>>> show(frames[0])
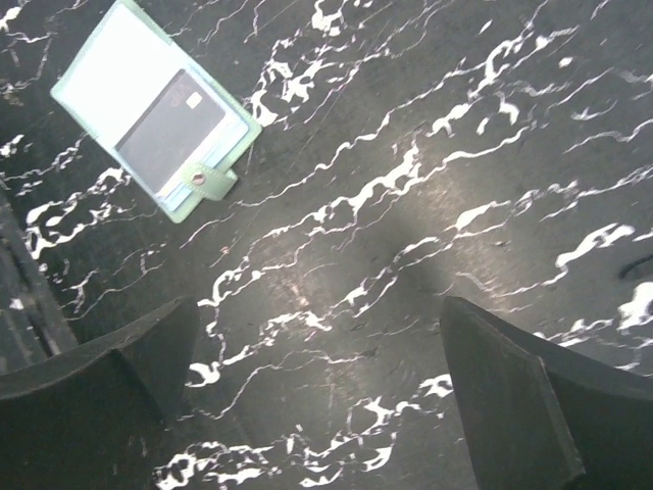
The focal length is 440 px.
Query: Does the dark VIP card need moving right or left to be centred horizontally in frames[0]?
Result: right
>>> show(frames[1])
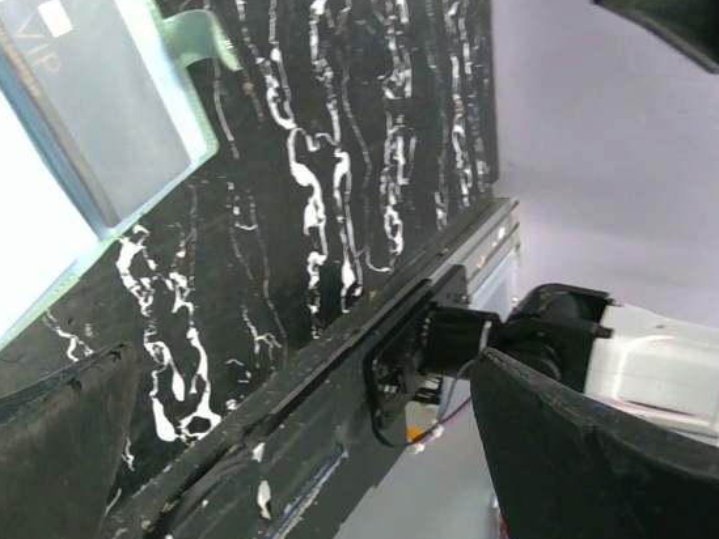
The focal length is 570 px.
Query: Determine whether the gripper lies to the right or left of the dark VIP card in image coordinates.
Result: right
